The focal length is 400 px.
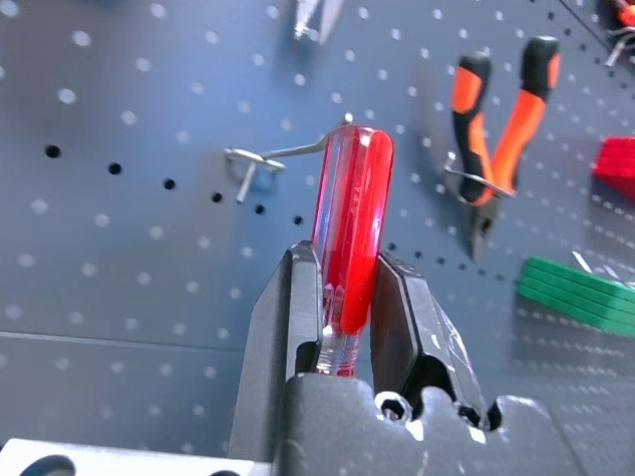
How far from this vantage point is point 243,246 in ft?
0.72

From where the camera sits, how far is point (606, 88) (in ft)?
1.11

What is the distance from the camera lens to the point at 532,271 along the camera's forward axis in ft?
1.05

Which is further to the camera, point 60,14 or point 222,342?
point 222,342

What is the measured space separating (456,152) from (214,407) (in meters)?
0.23

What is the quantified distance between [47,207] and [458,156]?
0.25 m

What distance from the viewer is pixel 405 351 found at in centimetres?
8.4

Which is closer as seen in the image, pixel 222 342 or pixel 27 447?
pixel 27 447

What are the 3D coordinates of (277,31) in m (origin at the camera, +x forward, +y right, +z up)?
(0.211, -0.022, 0.111)

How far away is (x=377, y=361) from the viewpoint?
10.1 cm

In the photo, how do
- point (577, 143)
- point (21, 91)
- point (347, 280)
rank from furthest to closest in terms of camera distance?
point (577, 143), point (21, 91), point (347, 280)

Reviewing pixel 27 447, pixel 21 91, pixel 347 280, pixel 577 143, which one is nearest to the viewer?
pixel 27 447

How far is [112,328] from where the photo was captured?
0.643 feet

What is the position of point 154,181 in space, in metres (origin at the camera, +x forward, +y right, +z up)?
(0.196, -0.082, 0.028)

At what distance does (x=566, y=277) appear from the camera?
30.2 cm

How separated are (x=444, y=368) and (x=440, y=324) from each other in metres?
0.01

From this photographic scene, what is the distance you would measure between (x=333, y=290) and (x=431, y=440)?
0.194ft

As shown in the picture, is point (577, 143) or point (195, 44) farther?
point (577, 143)

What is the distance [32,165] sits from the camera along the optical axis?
173 millimetres

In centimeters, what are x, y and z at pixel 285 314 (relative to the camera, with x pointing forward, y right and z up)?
(8.8, -0.7, -1.7)

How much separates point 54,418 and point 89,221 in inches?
3.92

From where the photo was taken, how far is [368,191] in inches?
4.41

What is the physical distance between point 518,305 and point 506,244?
57 millimetres
